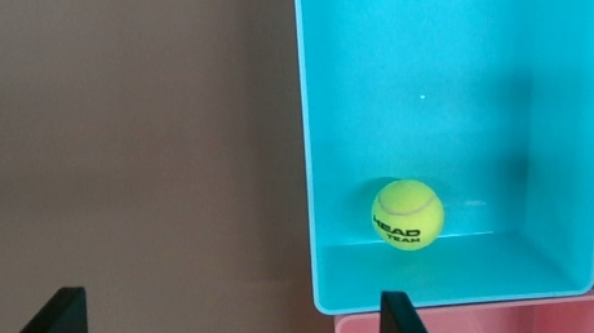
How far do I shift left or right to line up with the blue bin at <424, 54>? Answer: right 16.0 cm
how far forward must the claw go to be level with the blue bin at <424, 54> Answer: 32.1 cm
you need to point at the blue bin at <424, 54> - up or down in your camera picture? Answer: up
